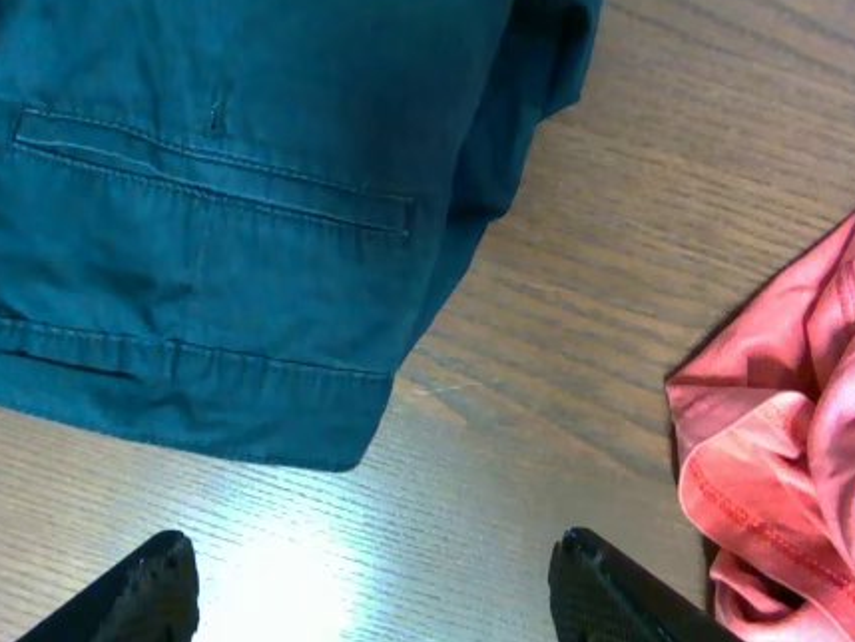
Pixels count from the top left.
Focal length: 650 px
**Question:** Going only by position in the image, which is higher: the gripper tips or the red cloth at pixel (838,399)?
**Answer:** The red cloth at pixel (838,399).

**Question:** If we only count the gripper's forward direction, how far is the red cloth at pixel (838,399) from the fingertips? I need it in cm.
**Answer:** 15cm.

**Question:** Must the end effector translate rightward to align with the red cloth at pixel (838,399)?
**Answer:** Yes.

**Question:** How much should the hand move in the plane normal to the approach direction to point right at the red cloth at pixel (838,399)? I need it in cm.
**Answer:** Right 19cm and down 7cm.

